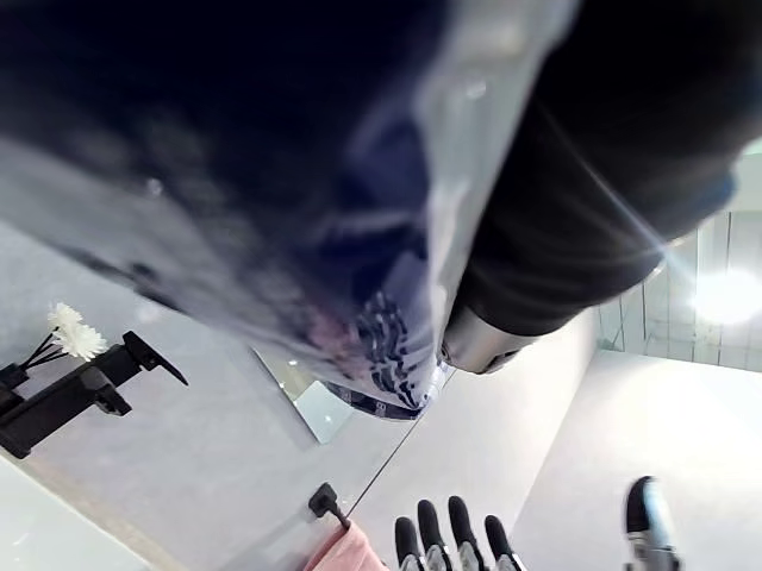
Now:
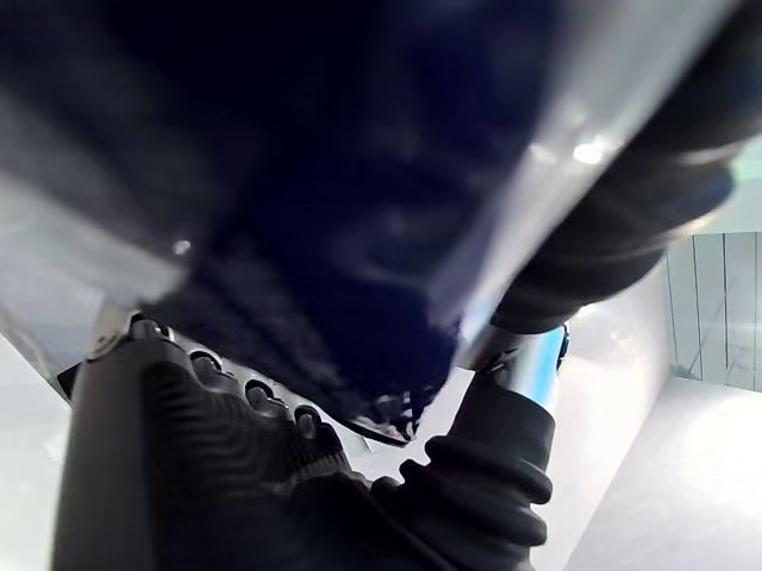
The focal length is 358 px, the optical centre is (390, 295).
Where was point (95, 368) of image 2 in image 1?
on the gripper
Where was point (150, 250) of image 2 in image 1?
moved
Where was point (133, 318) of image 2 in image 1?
moved
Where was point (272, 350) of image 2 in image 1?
moved
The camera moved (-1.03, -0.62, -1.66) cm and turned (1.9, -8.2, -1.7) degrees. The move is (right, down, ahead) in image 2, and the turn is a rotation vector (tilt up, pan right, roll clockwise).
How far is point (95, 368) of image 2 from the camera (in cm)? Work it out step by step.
In image 1: it moves with the camera, so can't triangulate
Estimated depth ~ 10.2 cm
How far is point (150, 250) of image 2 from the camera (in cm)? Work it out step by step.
In image 1: it moved, so can't triangulate
Estimated depth ~ 10.2 cm
